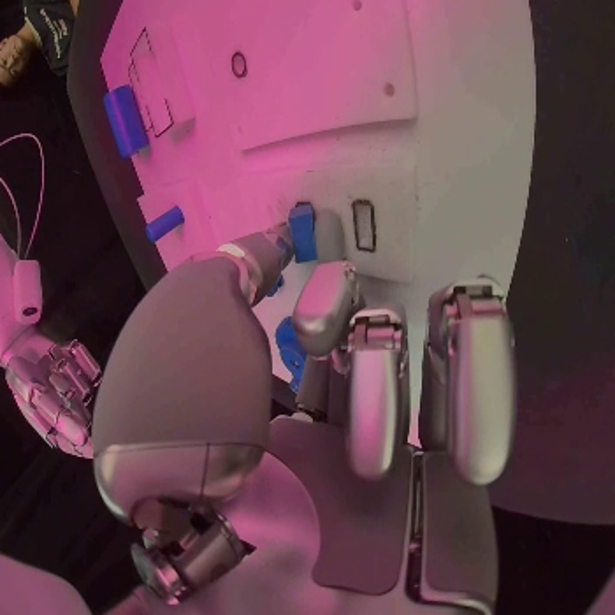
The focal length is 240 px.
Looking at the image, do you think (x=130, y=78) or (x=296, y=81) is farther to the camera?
(x=130, y=78)

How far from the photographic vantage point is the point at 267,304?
0.233 m

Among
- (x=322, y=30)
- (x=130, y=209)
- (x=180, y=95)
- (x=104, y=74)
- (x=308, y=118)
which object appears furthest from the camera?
(x=130, y=209)

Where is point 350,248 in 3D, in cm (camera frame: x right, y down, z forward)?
(2.5, -2.7, 13.5)

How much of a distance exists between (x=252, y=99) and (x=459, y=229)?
0.405ft

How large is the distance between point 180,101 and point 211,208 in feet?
0.268

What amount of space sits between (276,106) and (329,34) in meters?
0.043

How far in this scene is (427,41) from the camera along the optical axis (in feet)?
0.211

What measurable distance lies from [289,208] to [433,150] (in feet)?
0.287

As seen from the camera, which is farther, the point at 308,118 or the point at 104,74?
the point at 104,74

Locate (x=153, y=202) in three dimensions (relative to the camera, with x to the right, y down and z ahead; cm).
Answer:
(-18.5, -9.9, 24.0)

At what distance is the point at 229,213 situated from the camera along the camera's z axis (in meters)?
0.188

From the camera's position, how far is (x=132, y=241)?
0.445 m

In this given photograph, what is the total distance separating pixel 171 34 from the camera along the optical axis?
109 millimetres

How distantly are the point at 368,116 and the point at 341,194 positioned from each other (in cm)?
3.6

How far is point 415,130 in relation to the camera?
0.089 metres

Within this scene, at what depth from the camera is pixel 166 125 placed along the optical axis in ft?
0.460

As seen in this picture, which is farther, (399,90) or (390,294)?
(390,294)

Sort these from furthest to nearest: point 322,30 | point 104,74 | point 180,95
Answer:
1. point 104,74
2. point 180,95
3. point 322,30

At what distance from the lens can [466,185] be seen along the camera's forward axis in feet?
0.294

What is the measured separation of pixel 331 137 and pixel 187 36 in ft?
0.409

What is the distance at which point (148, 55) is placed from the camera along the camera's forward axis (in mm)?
114

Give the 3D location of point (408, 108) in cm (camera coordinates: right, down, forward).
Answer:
(4.3, -6.4, 8.0)
